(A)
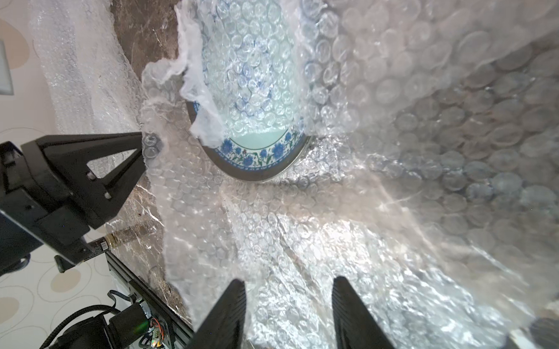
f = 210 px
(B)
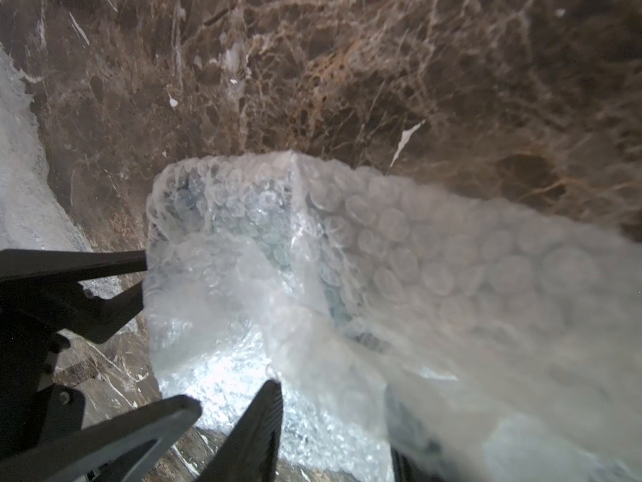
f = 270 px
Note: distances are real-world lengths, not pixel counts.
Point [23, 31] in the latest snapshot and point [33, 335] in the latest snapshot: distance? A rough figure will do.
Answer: Roughly 241 millimetres in a straight line.
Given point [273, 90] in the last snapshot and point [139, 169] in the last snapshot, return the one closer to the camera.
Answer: Point [273, 90] in the last snapshot, by the look of it.
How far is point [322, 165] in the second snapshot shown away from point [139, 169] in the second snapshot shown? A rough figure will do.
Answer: 151 millimetres
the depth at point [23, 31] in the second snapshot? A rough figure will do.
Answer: The camera is 232 millimetres from point [23, 31] in the second snapshot.
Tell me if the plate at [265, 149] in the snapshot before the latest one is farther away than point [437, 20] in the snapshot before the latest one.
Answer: yep
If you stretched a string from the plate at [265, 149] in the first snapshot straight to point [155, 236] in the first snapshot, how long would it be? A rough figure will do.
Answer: About 318 millimetres, straight-line.
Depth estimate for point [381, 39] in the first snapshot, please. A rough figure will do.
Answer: I'd say 85 millimetres.
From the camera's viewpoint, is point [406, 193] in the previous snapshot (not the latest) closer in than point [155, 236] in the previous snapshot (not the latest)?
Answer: yep
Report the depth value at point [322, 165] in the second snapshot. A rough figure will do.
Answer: 114 millimetres or so.
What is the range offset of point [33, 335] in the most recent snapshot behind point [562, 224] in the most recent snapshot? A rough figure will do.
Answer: Just about 70 millimetres.
